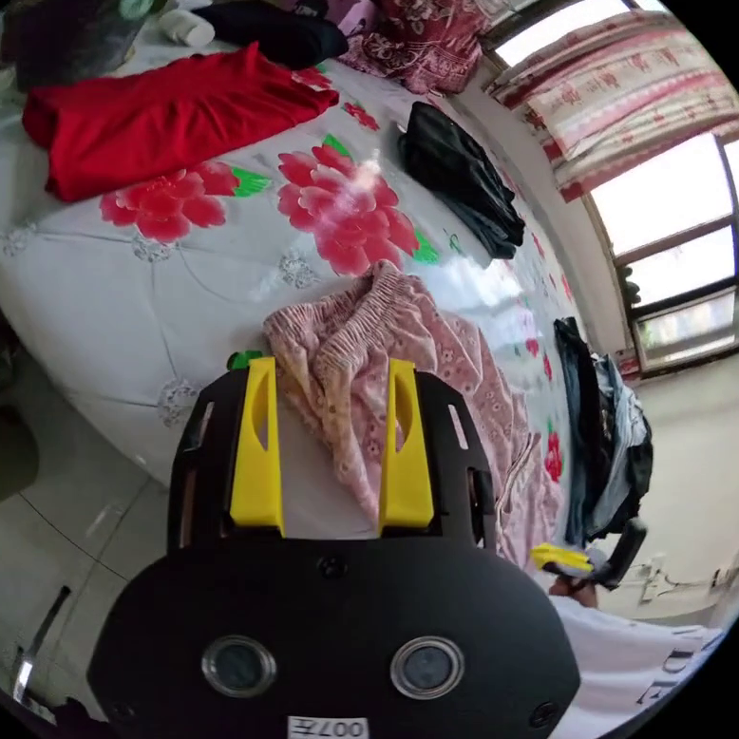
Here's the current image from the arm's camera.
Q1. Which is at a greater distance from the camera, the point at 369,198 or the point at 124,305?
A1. The point at 369,198.

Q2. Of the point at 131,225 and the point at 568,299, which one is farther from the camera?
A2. The farther one is the point at 568,299.

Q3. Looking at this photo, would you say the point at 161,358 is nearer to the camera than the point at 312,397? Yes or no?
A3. yes

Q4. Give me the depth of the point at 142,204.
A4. About 123 mm.

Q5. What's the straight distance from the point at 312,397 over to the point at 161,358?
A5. ~100 mm

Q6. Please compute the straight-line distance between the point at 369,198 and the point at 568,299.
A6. About 1498 mm.

